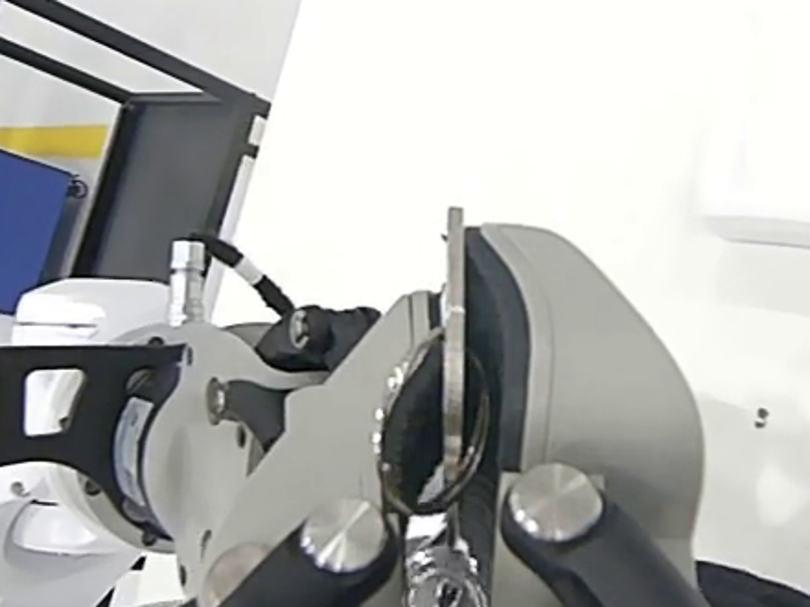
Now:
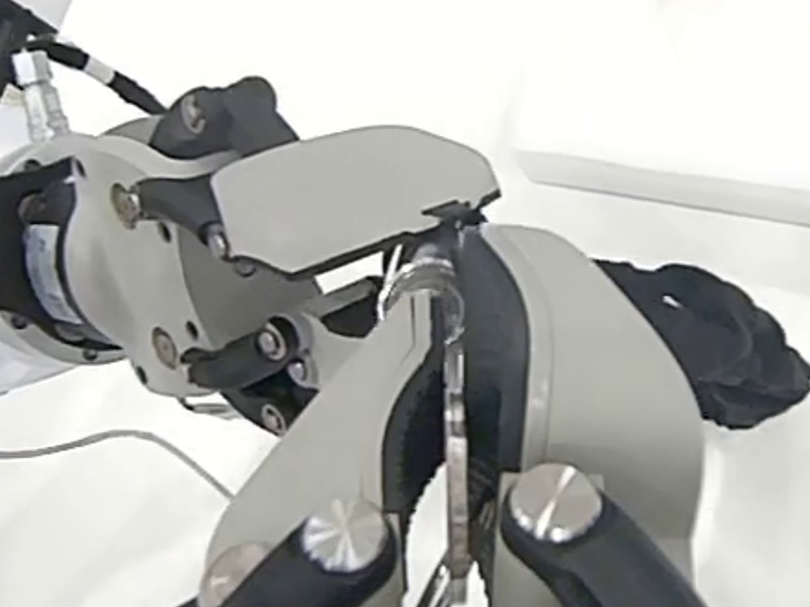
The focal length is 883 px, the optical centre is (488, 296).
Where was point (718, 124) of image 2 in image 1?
out of view
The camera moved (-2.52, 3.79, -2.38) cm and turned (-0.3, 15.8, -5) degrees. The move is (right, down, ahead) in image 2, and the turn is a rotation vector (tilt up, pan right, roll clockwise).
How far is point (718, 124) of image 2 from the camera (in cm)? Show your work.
Match in image 1: out of view, so can't triangulate
Depth by eye ≈ 42.5 cm
